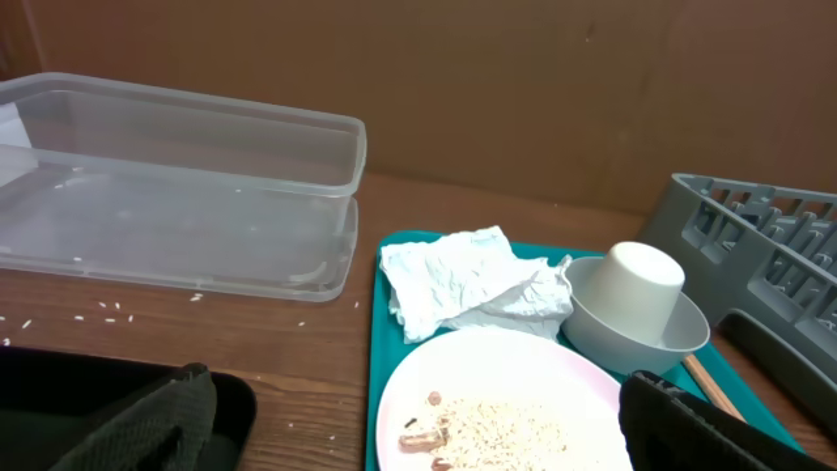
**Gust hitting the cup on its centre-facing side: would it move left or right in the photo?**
Right.

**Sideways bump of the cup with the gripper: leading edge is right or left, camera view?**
Right.

